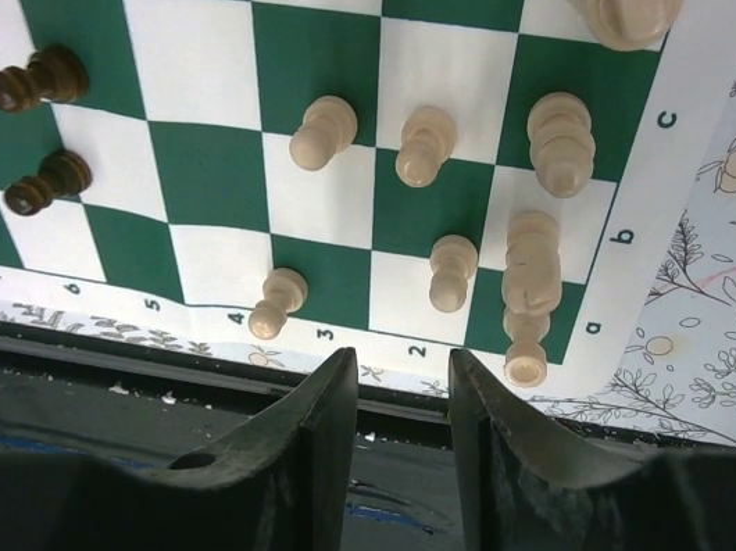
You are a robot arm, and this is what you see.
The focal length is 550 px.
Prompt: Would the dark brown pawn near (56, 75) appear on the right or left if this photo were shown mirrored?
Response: Right

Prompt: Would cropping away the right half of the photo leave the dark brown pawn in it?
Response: Yes

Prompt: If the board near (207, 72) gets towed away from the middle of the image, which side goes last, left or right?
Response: Right

